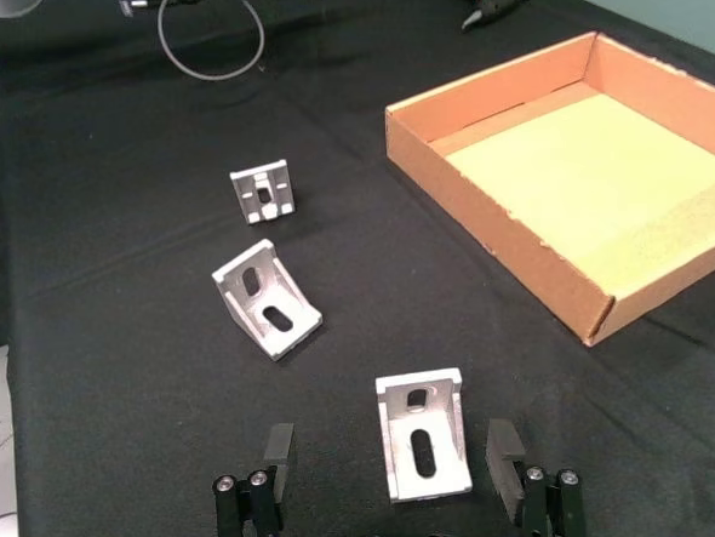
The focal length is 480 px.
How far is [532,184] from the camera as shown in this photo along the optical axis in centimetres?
33.1

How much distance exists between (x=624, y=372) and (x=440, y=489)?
0.11 m

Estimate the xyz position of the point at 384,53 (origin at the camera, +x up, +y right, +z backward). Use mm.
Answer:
(209, 27, -468)

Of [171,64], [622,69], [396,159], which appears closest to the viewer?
[396,159]

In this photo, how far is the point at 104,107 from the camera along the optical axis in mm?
432

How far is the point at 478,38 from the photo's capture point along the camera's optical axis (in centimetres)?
48.1

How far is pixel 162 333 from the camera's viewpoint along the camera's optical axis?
0.877ft

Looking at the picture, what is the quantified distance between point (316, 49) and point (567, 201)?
30.1 centimetres

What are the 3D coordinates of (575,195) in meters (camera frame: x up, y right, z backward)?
(0.049, 0.147, -0.322)

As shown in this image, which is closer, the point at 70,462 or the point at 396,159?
the point at 70,462

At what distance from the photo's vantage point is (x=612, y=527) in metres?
0.19

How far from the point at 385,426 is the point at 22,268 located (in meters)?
0.26

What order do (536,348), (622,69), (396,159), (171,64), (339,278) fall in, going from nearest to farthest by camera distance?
(536,348), (339,278), (396,159), (622,69), (171,64)

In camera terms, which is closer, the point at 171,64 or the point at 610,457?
the point at 610,457

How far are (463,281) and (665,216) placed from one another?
0.14 m

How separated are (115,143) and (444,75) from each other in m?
0.29

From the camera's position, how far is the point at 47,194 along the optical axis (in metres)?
0.35

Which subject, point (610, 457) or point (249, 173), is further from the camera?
point (249, 173)

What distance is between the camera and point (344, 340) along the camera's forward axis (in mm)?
259

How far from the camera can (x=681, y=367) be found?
238 millimetres

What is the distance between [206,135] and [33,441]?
0.843ft

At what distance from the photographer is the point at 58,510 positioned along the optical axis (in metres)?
0.21

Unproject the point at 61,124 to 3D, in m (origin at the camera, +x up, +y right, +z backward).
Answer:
(0.127, -0.260, -0.417)
